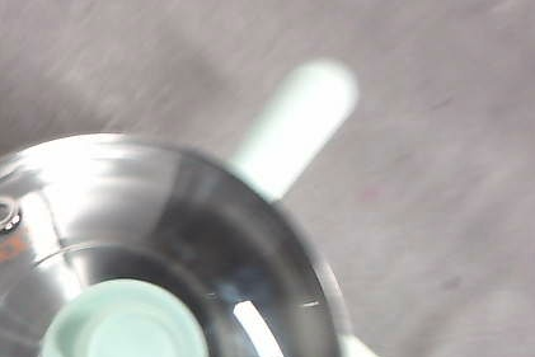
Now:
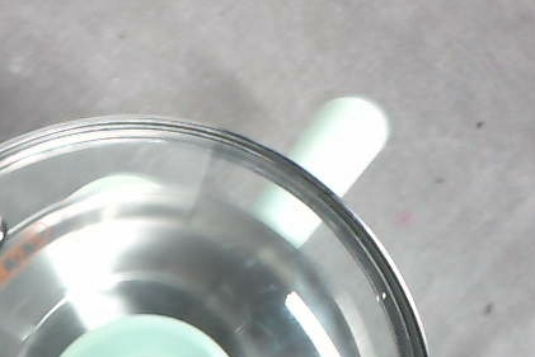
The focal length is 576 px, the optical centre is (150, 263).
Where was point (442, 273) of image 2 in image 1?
[408, 248]
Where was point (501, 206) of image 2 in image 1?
[464, 183]
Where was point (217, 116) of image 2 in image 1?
[186, 91]
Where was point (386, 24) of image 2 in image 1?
[352, 6]
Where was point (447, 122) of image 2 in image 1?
[411, 101]
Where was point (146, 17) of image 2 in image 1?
out of view
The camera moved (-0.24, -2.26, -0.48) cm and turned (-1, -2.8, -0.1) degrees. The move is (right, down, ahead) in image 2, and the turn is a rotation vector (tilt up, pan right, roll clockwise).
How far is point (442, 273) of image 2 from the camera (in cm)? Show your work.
Match in image 1: (408, 248)
Lens distortion: small
Corrected for the turn = (408, 248) rotated by (1, 2.8, 0.1) degrees = (443, 238)
Shift in y = 238 - 273 = -35 px
Pixels from centre = 238 - 263 = -25 px
Depth = (focal length * move down - pixels from centre * move ahead) / shift = (576 * (-2.26) - (-25) * (-0.48)) / (-35) = (-1301.76 - 12) / (-35) = -1313.76 / (-35) = 37.5 cm
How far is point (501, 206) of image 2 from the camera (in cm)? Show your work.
Match in image 1: (464, 183)
Lens distortion: small
Corrected for the turn = (464, 183) rotated by (1, 2.8, 0.1) degrees = (503, 171)
Shift in y = 171 - 206 = -35 px
Pixels from centre = 171 - 263 = -92 px
Depth = (focal length * move down - pixels from centre * move ahead) / shift = (576 * (-2.26) - (-92) * (-0.48)) / (-35) = (-1301.76 - 44.16) / (-35) = -1345.92 / (-35) = 38.5 cm
